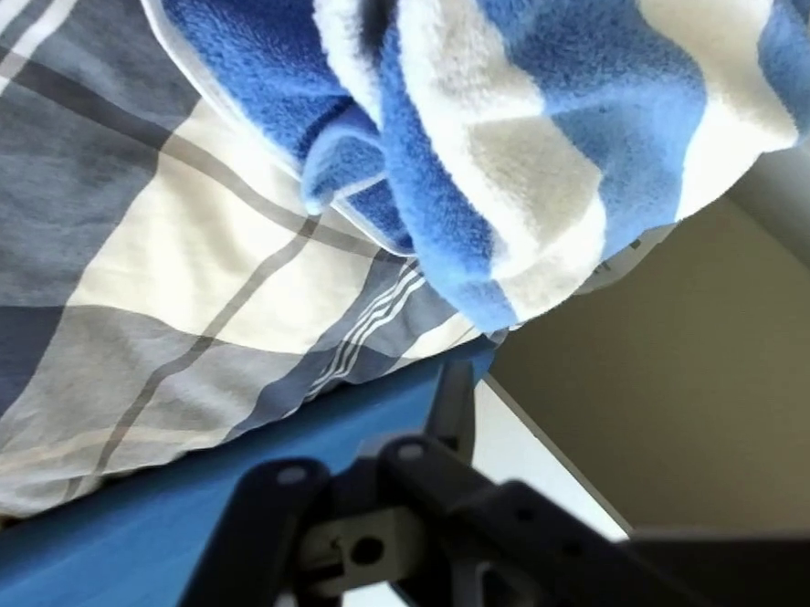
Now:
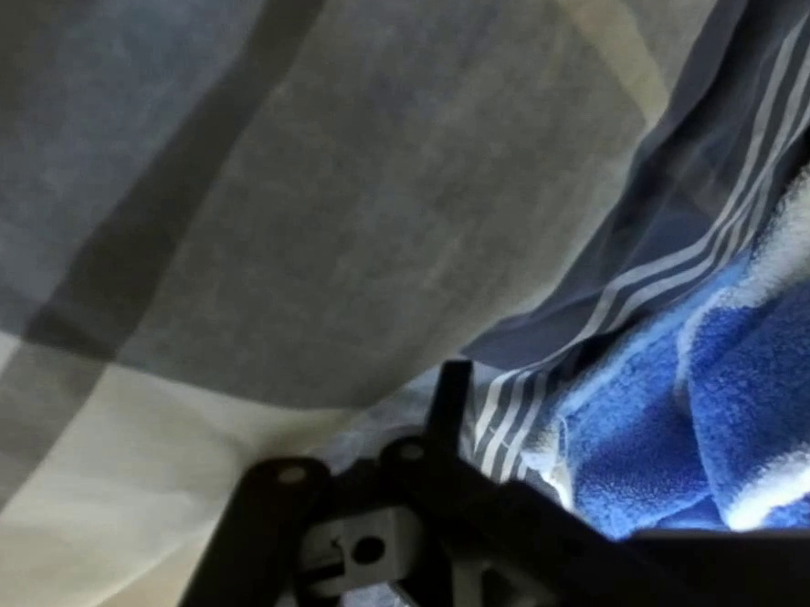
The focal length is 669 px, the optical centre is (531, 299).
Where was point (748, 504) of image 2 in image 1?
[325, 20]
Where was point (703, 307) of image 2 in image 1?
out of view
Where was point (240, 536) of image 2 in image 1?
on the gripper
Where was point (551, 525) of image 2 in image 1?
on the gripper
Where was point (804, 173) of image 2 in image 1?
out of view
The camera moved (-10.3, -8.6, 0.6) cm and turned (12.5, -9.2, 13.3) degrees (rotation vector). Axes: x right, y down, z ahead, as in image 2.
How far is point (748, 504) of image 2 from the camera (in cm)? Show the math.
Match in image 1: (325, 20)
Lens distortion: small
Without the rotation = (325, 20) rotated by (-12.5, 9.2, -13.3) degrees = (409, 223)
Disparity in x = 409 - 748 = -339 px
Pixels from centre = 409 - 531 = -122 px
Depth = (focal length × move right - pixels from centre × move ahead) / disparity = (669 × (-10.3) - (-122) × 0.6) / (-339) = (-6890.7 - (-73.2)) / (-339) = -6817.5 / (-339) = 20.1 cm
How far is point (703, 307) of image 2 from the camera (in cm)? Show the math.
Match in image 1: out of view, so can't triangulate
Depth by eye ≈ 22.0 cm
